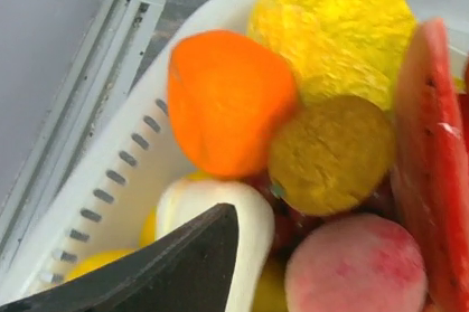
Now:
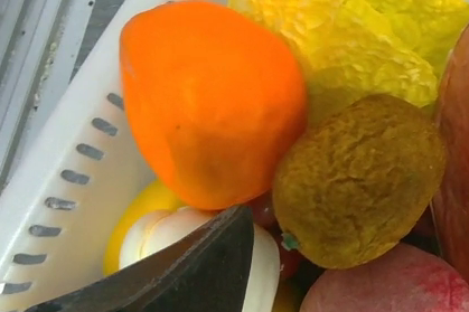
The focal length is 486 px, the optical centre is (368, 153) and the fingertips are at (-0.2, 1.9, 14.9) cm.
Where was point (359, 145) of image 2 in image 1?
[327, 121]
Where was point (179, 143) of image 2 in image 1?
[205, 124]
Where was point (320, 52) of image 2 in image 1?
[307, 65]
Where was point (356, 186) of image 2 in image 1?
[323, 146]
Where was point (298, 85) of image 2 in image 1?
[290, 88]
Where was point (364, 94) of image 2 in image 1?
[336, 95]
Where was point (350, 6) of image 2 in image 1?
[334, 40]
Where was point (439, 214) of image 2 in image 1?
[396, 193]
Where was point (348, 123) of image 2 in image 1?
[320, 107]
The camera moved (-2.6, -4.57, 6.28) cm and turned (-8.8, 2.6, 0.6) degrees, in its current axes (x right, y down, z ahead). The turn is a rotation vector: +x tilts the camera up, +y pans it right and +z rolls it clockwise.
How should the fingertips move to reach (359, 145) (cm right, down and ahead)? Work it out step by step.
In image 1: (327, 121)
Lens distortion: small
With the camera's turn undone = (327, 121) rotated by (8.8, -2.6, -0.6) degrees = (303, 45)
Shift in y = 45 - 145 = -100 px
Pixels from centre = 45 - 153 = -108 px
Depth = (focal length * move down - pixels from centre * move ahead) / shift = (486 * (-4.57) - (-108) * 6.28) / (-100) = (-2221.02 - (-678.24)) / (-100) = -1542.78 / (-100) = 15.4 cm
Right of the camera = (x - centre x) * depth / focal length = (359 - 368) * 15.4 / 486 = -0.3 cm
Down from the camera = (y - centre y) * depth / focal length = (145 - 153) * 15.4 / 486 = -0.3 cm
Offset = (right, down, depth) - fingertips = (-0.3, -0.3, 15.4) - (-0.2, 1.9, 14.9) = (-0.1, -2.2, 0.5) cm
Would the fingertips close on that exact spot? no
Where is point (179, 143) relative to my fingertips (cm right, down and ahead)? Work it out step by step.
In image 1: (205, 124)
Lens distortion: small
With the camera's turn undone = (205, 124) rotated by (8.8, -2.6, -0.6) degrees = (176, 49)
Shift in y = 49 - 143 = -94 px
Pixels from centre = 49 - 153 = -104 px
Depth = (focal length * move down - pixels from centre * move ahead) / shift = (486 * (-4.57) - (-104) * 6.28) / (-94) = (-2221.02 - (-653.12)) / (-94) = -1567.9 / (-94) = 16.7 cm
Right of the camera = (x - centre x) * depth / focal length = (179 - 368) * 16.7 / 486 = -6.5 cm
Down from the camera = (y - centre y) * depth / focal length = (143 - 153) * 16.7 / 486 = -0.3 cm
Offset = (right, down, depth) - fingertips = (-6.5, -0.3, 16.7) - (-0.2, 1.9, 14.9) = (-6.3, -2.2, 1.8) cm
Would the fingertips close on that exact spot? no
